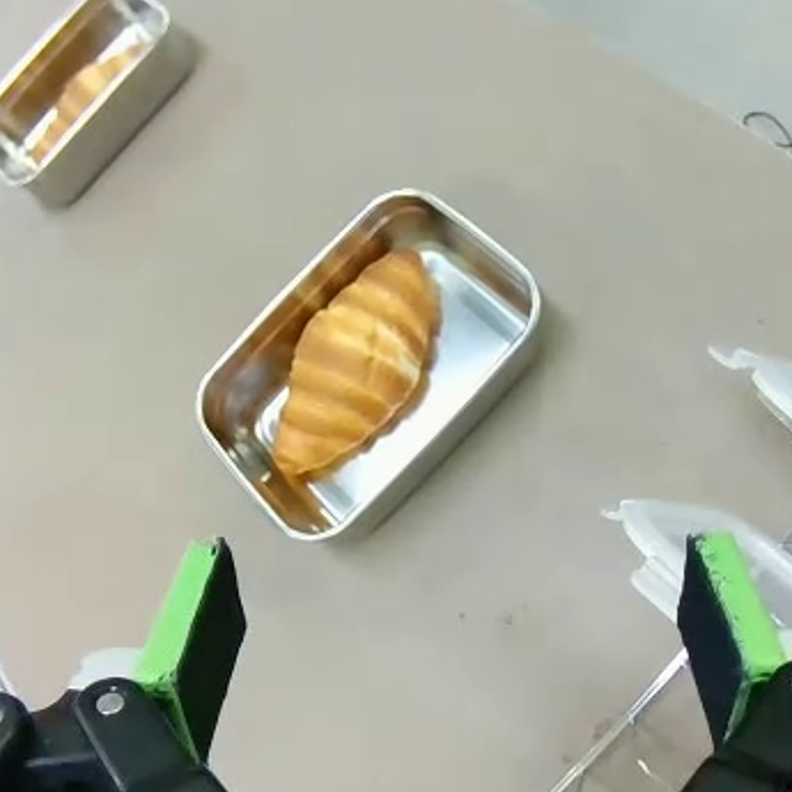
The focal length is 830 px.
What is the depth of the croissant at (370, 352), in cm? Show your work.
Actual size ≈ 13.1 cm
Edges: (274, 448), (435, 288)
Apparent size = √((435 − 274)² + (448 − 288)²) = 227 px
Depth = focal length × actual size ÷ apparent size = 830 × 13.1 ÷ 227 = 47.9 cm
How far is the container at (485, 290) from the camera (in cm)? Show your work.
Actual size ≈ 12.7 cm
Edges: (288, 289), (452, 445)
Apparent size = √((452 − 288)² + (445 − 289)²) = 226 px
Depth = focal length × actual size ÷ apparent size = 830 × 12.7 ÷ 226 = 46.6 cm
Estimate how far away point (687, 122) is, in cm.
48.6
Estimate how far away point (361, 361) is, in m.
0.452
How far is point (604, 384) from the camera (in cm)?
44.2
